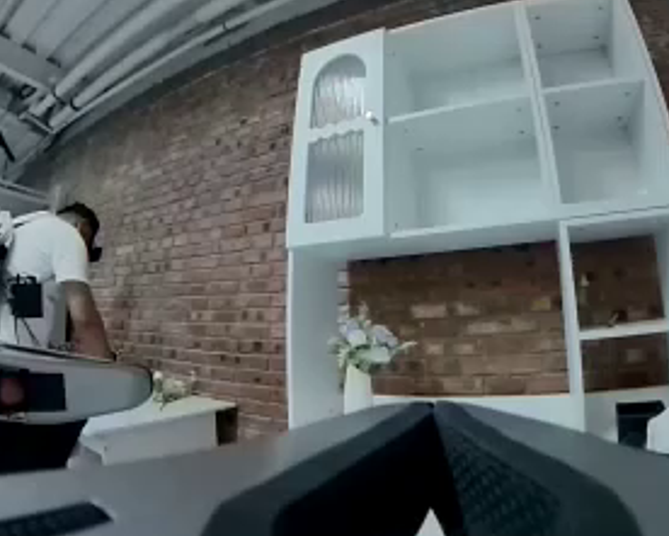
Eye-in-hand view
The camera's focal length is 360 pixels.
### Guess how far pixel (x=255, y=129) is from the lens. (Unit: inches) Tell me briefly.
About 62.6 inches.

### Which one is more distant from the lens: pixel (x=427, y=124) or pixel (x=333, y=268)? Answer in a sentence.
Pixel (x=333, y=268) is more distant.

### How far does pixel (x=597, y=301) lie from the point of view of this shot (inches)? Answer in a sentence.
It's 32.6 inches away.

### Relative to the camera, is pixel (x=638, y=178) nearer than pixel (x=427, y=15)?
Yes

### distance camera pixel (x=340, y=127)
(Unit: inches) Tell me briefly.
Roughly 37.9 inches.

